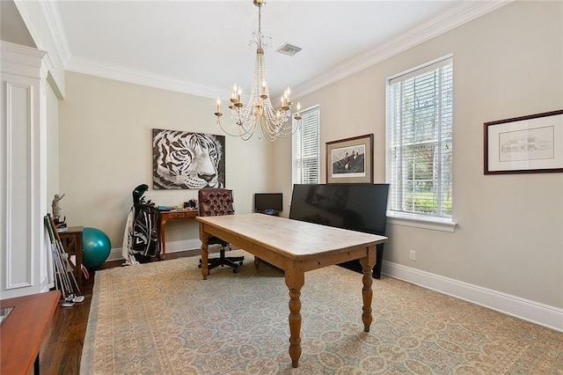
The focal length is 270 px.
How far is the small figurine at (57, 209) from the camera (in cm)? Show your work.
Opposite edges: (59, 194), (55, 221)
True size ≈ 33.0 cm
Size in pixels = √((59 - 55)² + (221 - 194)²) = 27 px
Distance = focal length × true size / size in pixels = 270 × 33.0 / 27 = 330.0 cm
